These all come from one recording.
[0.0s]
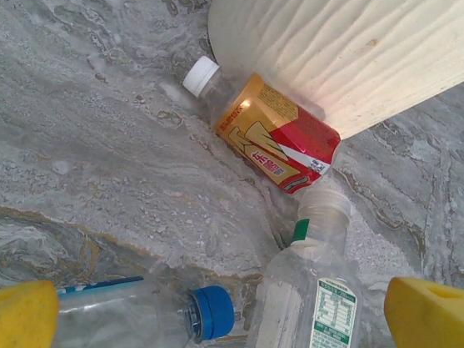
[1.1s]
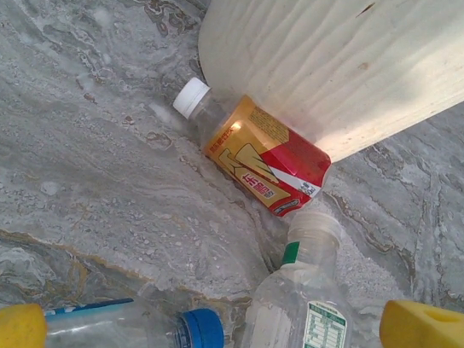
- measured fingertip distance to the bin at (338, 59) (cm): 20
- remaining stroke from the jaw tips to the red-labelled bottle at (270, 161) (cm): 17
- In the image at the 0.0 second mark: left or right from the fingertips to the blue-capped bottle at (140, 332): left
